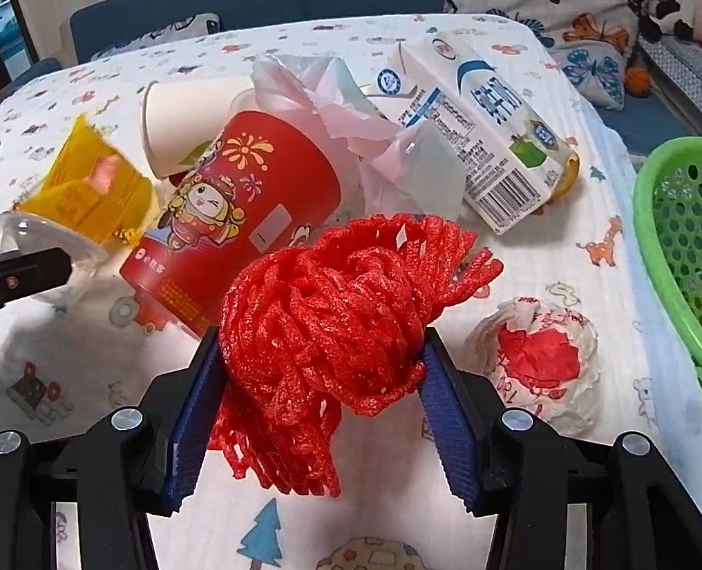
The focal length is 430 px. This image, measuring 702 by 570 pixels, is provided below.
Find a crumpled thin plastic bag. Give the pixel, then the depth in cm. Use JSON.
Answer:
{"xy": [338, 107], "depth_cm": 17.4}

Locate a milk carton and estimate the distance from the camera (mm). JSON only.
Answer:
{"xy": [484, 142], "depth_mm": 192}

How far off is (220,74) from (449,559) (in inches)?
20.48

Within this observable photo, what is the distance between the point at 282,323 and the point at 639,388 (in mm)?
170

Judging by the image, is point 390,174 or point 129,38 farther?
point 129,38

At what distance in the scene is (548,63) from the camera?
0.393 m

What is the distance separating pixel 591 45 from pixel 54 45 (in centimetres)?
224.4

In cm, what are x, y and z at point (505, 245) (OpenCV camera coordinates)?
(8.9, -2.1, 23.2)

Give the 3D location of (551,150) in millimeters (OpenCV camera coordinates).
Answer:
(112, -71, 208)

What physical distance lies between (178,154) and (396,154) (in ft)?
0.519

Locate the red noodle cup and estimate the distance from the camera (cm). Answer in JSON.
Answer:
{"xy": [242, 232], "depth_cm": 18.3}

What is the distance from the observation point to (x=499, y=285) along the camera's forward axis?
0.708ft

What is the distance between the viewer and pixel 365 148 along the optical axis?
173 millimetres

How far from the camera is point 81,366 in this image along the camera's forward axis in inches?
8.04

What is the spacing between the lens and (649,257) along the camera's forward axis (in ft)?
0.674

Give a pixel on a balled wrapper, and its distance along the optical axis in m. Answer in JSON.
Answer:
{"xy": [539, 357], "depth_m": 0.140}

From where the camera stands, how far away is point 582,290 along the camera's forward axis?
20.5 centimetres

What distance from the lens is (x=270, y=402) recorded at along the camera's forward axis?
0.339 feet

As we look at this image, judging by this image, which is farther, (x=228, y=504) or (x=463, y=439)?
(x=228, y=504)

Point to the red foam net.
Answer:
(318,308)

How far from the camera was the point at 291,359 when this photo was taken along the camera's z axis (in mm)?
104

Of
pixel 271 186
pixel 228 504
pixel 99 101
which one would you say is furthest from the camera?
pixel 99 101
